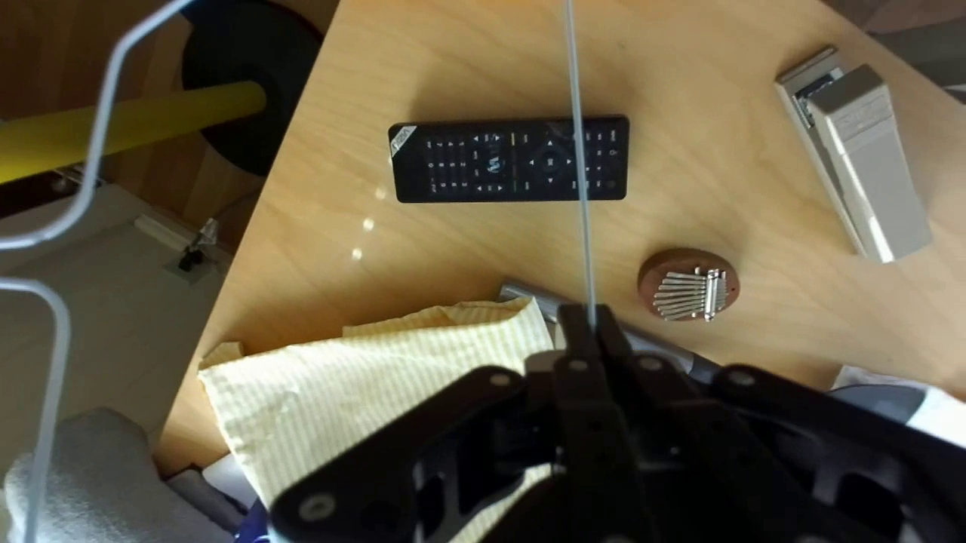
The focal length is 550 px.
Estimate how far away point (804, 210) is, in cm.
38.3
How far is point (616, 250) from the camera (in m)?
0.418
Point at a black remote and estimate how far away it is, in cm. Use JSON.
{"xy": [509, 185], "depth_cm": 38.4}
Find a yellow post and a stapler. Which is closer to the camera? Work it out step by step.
Yellow post: at (150, 125), depth ≈ 87.0 cm
Stapler: at (867, 150), depth ≈ 31.1 cm
Depths: 31.1 < 87.0
Closer: stapler
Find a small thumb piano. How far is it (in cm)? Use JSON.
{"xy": [688, 282], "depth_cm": 40.0}
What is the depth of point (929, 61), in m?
0.360
